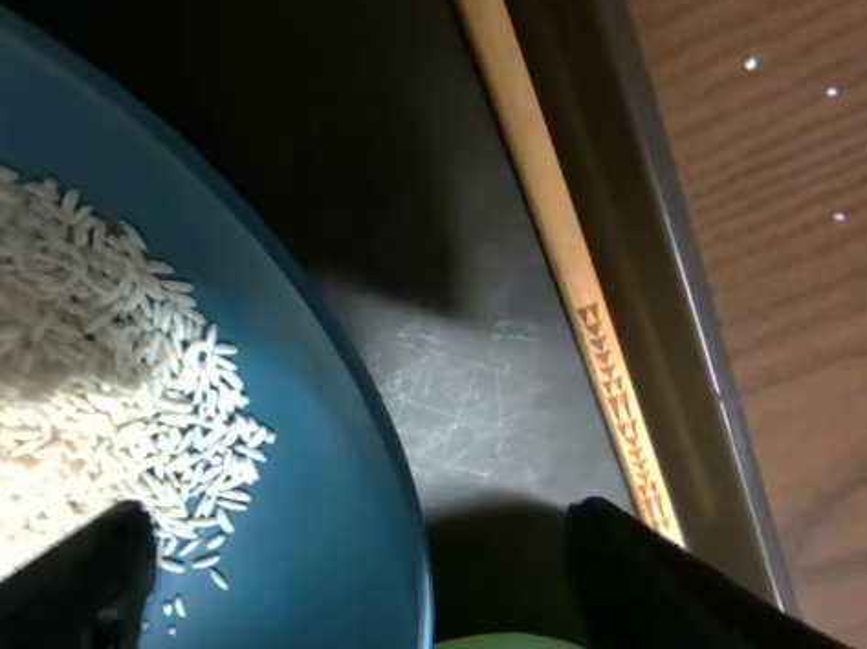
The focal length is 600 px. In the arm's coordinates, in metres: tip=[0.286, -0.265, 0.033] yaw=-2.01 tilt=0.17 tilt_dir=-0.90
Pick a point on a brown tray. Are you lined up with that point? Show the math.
Brown tray: at (499, 373)
Spot straight below the gripper: (343, 461)
Offset right in the image ≈ 0.035 m
Offset up in the image ≈ 0.010 m
Image right, in the arm's axes = (cos(yaw), sin(yaw)) = (cos(-2.01), sin(-2.01)) = (-0.425, -0.905)
Image up, in the arm's axes = (-sin(yaw), cos(yaw)) = (0.905, -0.425)
Move = offset right × image right + offset up × image up = 0.035 × (-0.425, -0.905) + 0.010 × (0.905, -0.425) = (-0.006, -0.036) m
Target = tip + move = (0.286, -0.265) + (-0.006, -0.036) = (0.280, -0.301) m
Length of the move = √((-0.006)² + (-0.036)²) = 0.036 m
Lined up (within 0.02 m)? 0.036 ≥ 0.02, so no
